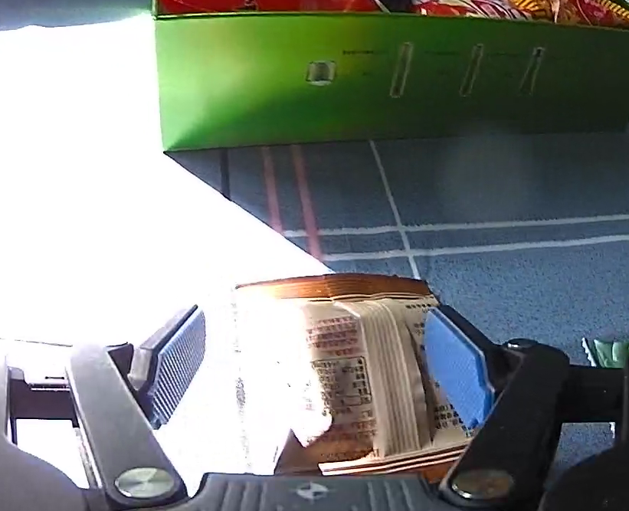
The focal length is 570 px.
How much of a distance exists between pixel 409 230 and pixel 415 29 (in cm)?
8.5

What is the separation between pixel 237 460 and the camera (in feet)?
0.54

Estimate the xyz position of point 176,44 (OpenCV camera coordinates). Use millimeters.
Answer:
(-54, -81, 208)

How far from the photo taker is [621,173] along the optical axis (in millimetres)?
278

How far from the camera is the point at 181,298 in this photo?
0.20 metres

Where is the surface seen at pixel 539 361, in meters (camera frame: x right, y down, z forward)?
(0.040, 0.020, 0.096)

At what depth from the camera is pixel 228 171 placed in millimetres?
245

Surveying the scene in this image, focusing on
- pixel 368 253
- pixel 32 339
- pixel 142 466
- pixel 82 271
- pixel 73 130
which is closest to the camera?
pixel 142 466

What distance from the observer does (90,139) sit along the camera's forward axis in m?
0.25

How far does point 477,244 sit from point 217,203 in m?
0.11

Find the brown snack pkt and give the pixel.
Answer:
(358,382)

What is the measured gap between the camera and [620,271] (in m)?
0.23

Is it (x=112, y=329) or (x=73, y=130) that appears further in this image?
(x=73, y=130)

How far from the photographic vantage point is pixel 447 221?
0.788ft

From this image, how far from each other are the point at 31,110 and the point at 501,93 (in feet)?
0.77

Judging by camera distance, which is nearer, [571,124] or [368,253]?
[368,253]

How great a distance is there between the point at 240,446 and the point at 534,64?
0.21 meters

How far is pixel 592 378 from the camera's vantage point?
0.302 feet
